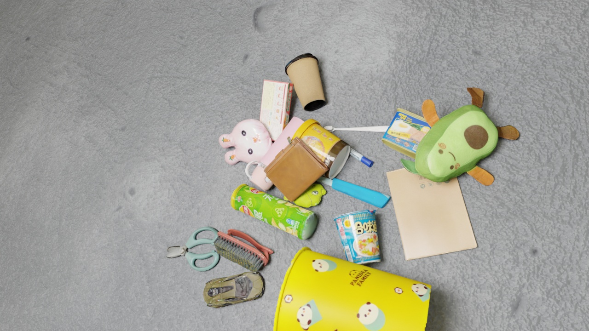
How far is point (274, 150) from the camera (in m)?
1.03
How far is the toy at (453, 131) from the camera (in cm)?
89.1
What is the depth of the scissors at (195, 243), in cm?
112.1
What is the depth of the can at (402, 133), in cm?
96.6
